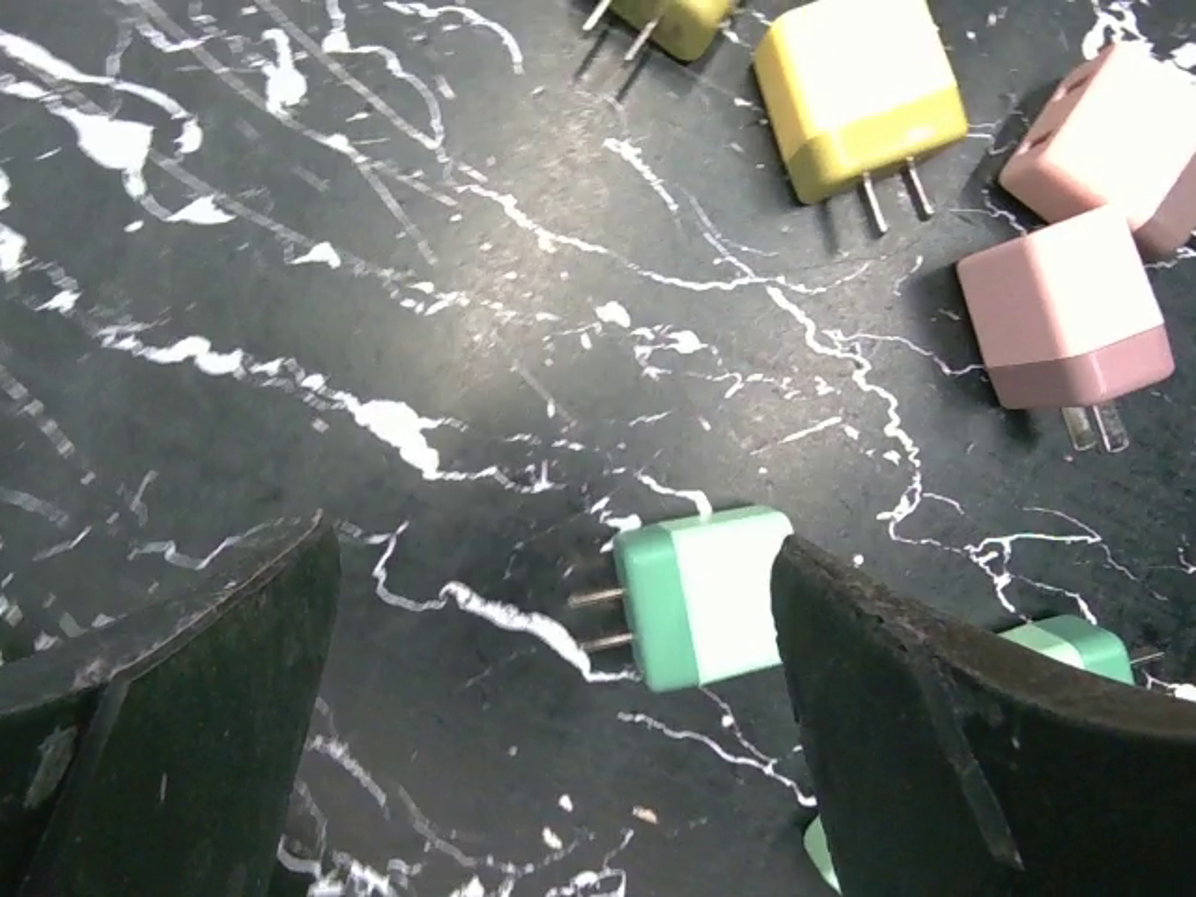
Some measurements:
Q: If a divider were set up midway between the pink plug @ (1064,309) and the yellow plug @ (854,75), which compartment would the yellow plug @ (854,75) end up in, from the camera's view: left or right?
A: left
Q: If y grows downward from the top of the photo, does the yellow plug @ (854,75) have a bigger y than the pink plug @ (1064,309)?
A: no
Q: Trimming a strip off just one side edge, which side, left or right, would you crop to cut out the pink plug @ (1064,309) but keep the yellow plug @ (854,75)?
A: right
